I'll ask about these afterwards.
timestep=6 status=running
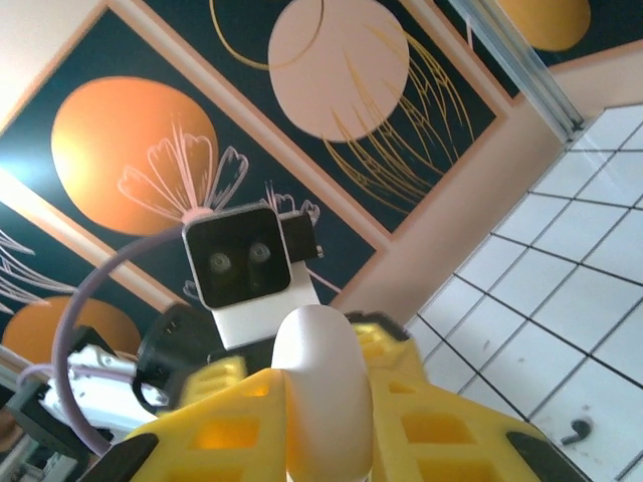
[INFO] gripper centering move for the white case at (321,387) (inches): 0.1 to the left, 0.3 up
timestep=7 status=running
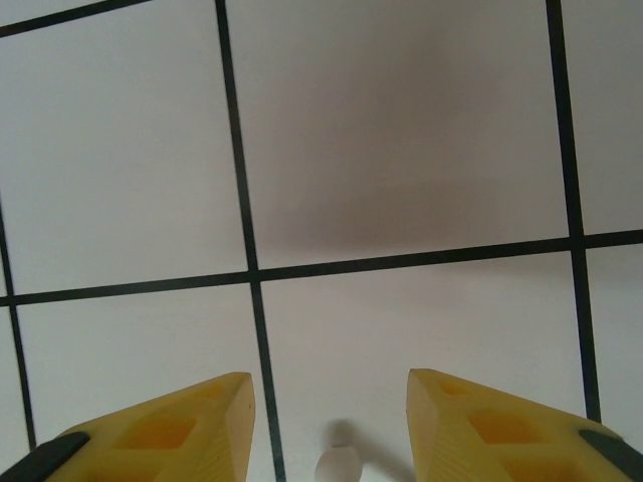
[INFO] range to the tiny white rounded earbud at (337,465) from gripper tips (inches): 2.0
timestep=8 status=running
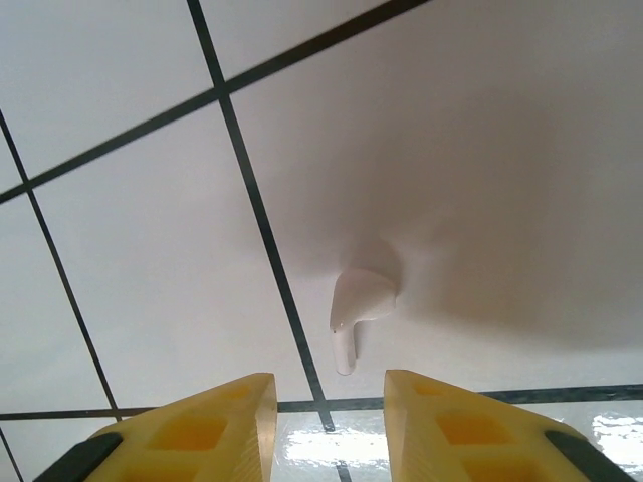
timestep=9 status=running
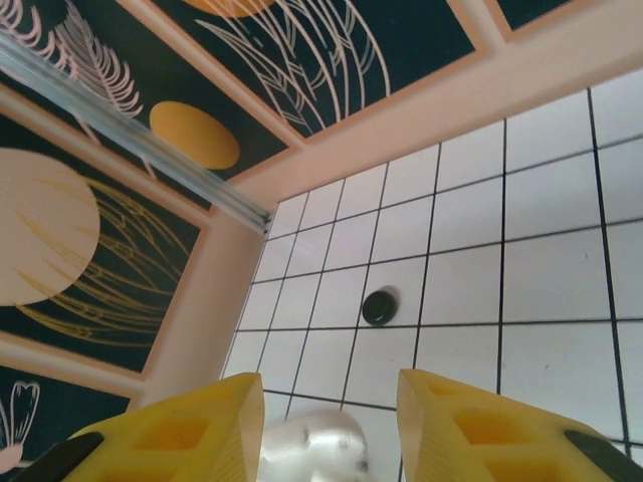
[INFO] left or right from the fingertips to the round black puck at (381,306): right
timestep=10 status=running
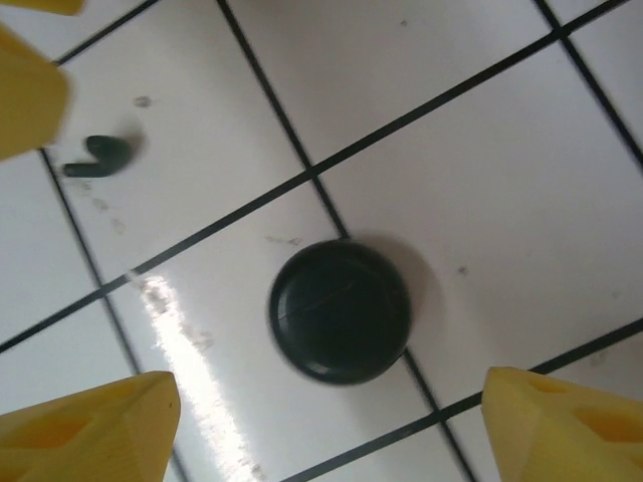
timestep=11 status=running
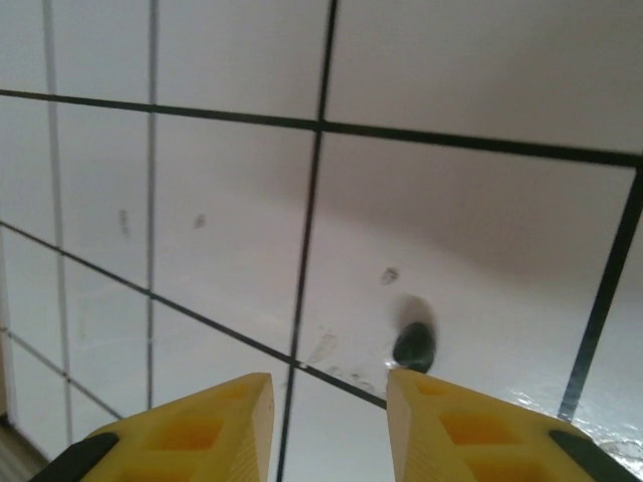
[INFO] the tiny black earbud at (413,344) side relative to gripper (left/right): right
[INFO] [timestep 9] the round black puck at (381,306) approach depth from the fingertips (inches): 14.4
